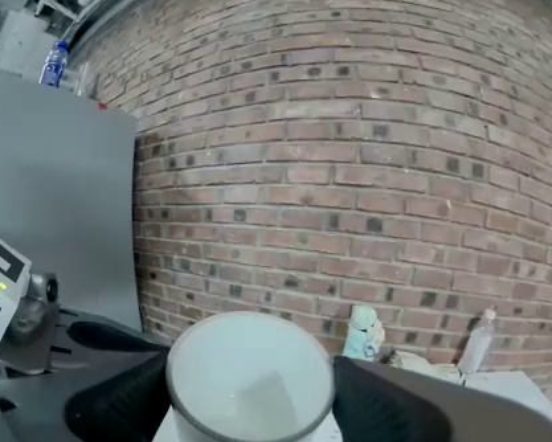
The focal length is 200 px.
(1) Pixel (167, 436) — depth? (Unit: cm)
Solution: 15.9 cm
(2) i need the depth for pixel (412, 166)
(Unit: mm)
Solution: 466 mm
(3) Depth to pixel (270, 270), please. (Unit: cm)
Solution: 55.8 cm
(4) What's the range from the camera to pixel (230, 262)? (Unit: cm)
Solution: 58.8 cm
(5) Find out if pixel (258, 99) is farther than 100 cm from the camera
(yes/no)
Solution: no
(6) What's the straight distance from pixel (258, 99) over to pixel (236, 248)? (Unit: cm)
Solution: 44.3 cm
